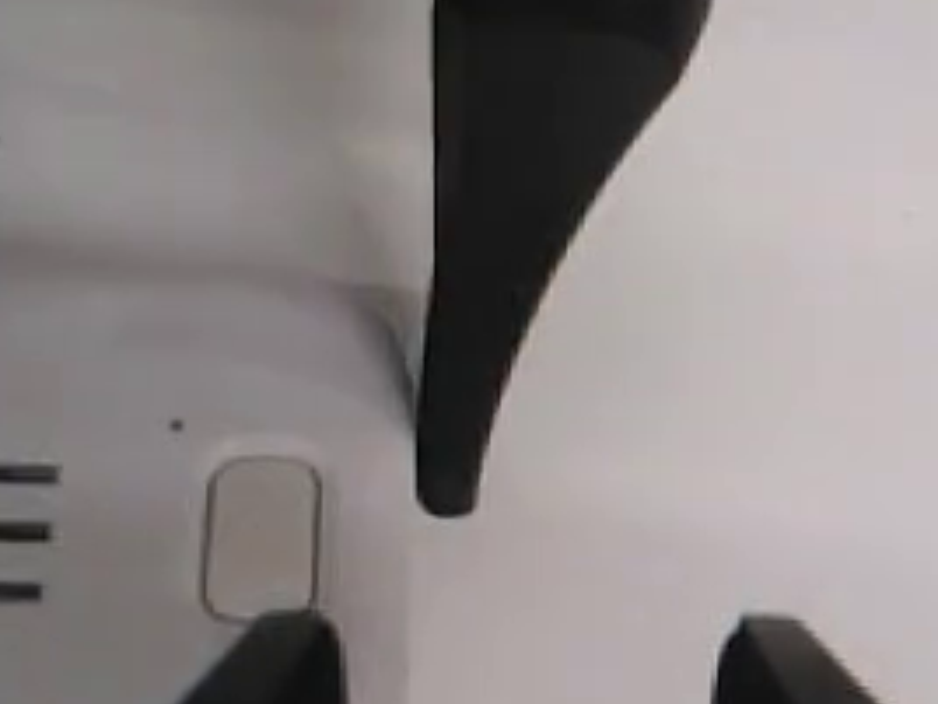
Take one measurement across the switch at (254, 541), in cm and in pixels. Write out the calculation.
Actual size ≈ 1.2 cm
Endpoints: (204, 541), (320, 541)
Apparent size = 320 - 204 = 116 px
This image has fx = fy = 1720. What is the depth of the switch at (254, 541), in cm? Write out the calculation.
Distance from the camera = focal length · actual size / apparent size = 1720 · 1.2 / 116 = 17.8 cm
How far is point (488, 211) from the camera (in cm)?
16.3
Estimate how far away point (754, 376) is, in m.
0.23
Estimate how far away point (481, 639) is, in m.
0.21
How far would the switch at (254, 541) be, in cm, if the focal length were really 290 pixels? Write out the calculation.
Distance from the camera = focal length · actual size / apparent size = 290 · 1.2 / 116 = 3.0 cm
